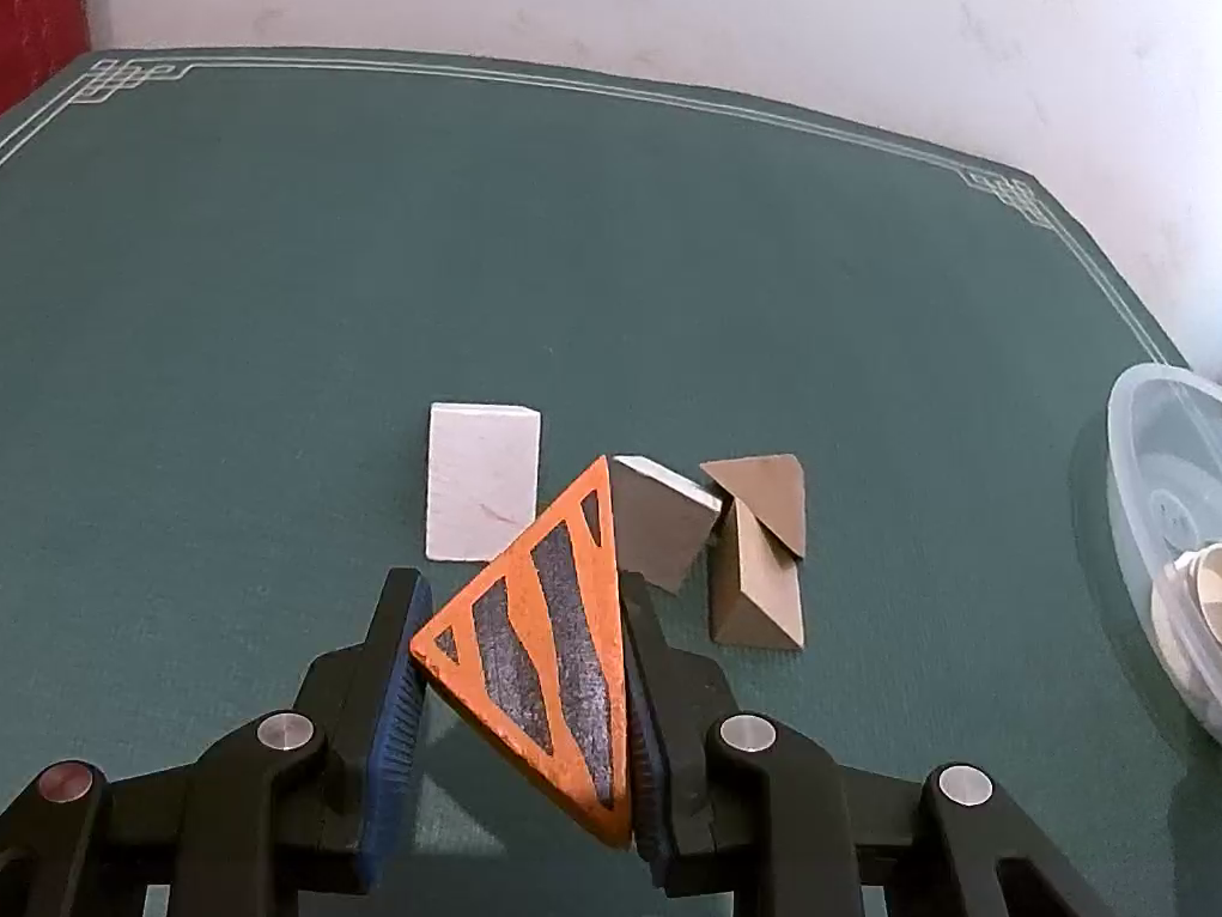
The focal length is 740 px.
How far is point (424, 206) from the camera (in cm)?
32.3
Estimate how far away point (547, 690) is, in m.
0.090
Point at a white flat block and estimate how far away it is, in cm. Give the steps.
Position in the image: (486, 481)
Edges: (427, 481), (538, 485)
Apparent size = sqrt((538 - 427)**2 + (485 - 481)**2) = 111 px
Real size ~ 3.0 cm
Distance = focal length * real size / apparent size = 740 * 3.0 / 111 = 20.0 cm
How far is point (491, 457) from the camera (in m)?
0.197
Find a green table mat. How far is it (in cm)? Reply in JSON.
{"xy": [91, 368], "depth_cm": 23.2}
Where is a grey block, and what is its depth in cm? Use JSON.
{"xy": [660, 529], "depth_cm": 18.3}
